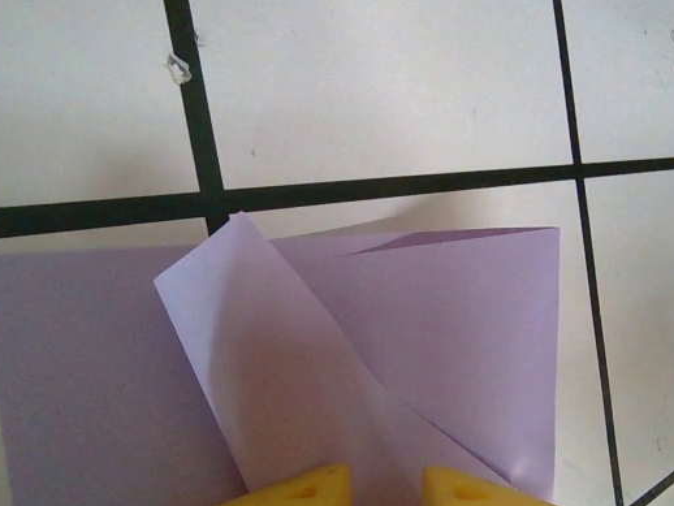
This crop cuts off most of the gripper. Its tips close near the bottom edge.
- How much do I need to move up or down, in my own frame, to center the gripper on the paper at (x=358, y=358)? (Unit: centimeters)
- You need 2.2 centimetres up.
- Compute the lateral displacement of the paper at (x=358, y=358) from the center of the fingertips. (Unit: centimeters)
- It comes to 0.4 centimetres left.
- What's the forward offset of the paper at (x=358, y=358) from the fingertips along the tool axis? (Unit: centimeters)
- 1.0 centimetres.
